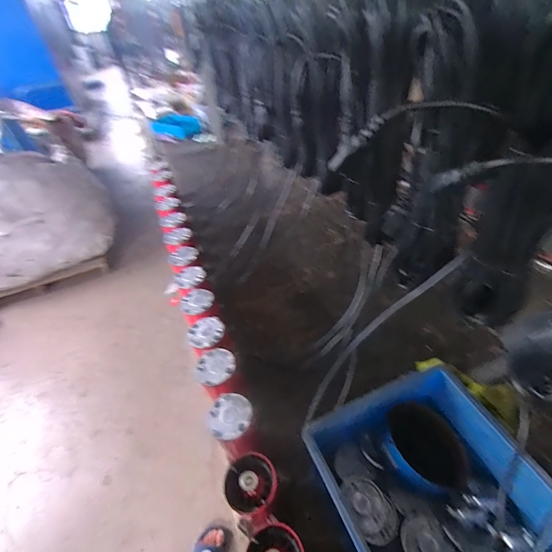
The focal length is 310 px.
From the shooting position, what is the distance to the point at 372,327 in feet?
1.51

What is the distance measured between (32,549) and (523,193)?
1.95 meters

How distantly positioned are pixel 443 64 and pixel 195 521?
1.57 m

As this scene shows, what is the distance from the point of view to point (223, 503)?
4.124 ft

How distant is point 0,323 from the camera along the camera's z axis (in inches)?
83.04

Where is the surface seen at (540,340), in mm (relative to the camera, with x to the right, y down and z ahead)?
(158, 38, 185)

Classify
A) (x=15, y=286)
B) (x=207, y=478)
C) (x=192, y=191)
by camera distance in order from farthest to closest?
(x=15, y=286), (x=192, y=191), (x=207, y=478)

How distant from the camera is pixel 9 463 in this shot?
4.820 feet

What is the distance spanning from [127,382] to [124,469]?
43.9cm

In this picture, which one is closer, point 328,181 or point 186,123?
point 328,181

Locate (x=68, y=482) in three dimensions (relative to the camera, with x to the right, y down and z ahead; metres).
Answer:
(-0.947, 0.942, 1.417)

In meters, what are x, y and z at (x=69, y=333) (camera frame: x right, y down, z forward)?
(-1.358, 0.377, 2.037)

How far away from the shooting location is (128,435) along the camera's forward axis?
4.965 ft

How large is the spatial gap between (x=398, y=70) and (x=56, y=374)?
2.21 m

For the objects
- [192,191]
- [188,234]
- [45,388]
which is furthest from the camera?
[45,388]

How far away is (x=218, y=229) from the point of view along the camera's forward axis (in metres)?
1.18

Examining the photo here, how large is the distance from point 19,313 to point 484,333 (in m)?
2.74

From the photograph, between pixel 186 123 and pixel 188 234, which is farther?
pixel 186 123

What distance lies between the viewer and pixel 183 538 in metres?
1.19

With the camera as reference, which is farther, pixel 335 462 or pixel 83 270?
pixel 83 270

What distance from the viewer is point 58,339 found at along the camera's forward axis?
200.8cm

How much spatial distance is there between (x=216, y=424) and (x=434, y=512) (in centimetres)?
38.8

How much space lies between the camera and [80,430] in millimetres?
1558
